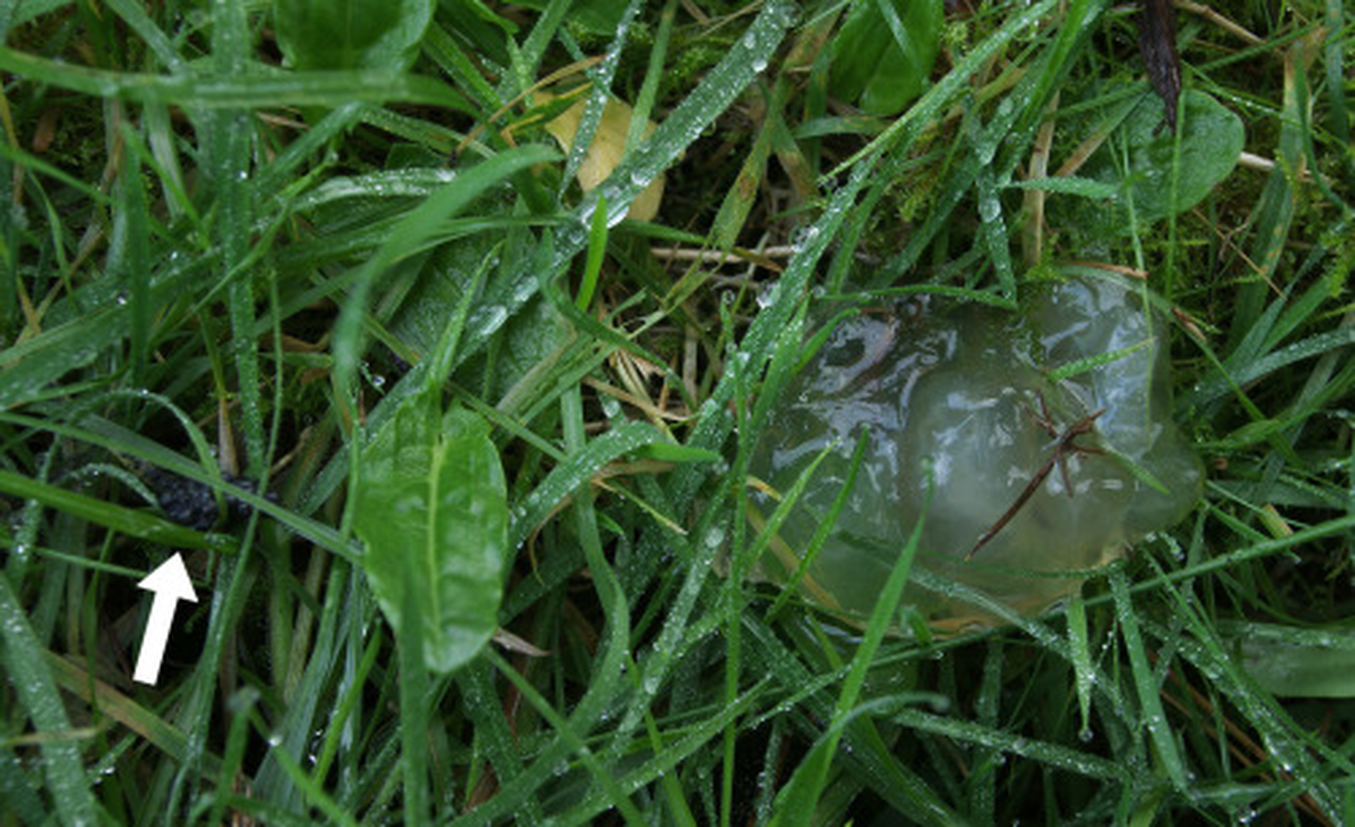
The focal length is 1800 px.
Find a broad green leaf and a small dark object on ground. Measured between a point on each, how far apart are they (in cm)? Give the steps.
Broad green leaf: pixel (434, 527), depth ≈ 23.8 cm
Small dark object on ground: pixel (196, 500), depth ≈ 25.8 cm
Offset in the image plane ≈ 3.7 cm
Depth offset = 25.8 − 23.8 = 2.0 cm
Distance = √(offset in the image plane² + depth offset²) = √(3.7² + 2.0²) = 4.2 cm
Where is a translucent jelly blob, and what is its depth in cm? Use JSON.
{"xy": [976, 451], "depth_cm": 26.1}
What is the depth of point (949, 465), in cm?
26.1
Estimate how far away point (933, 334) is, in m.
0.27
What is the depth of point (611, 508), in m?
0.27
